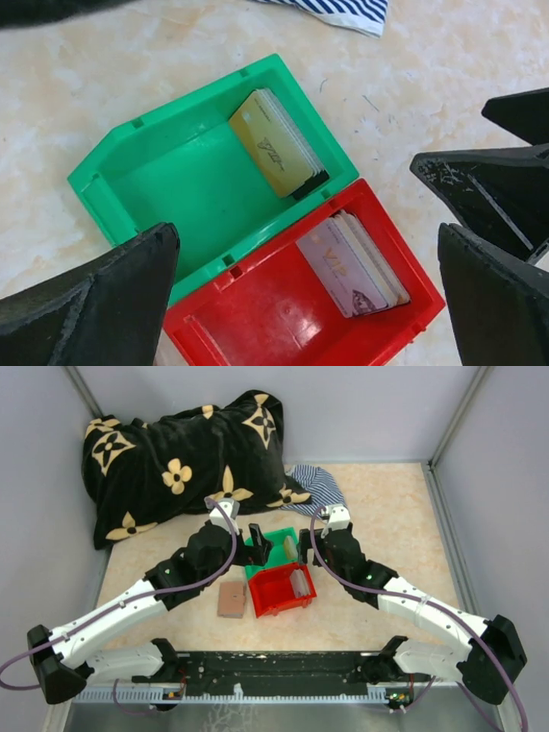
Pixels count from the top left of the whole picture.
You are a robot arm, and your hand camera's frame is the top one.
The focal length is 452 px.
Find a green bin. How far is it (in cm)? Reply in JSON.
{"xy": [170, 177], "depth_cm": 38.1}
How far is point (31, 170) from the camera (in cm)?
35.0
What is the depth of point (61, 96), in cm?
37.3
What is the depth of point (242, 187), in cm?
40.1
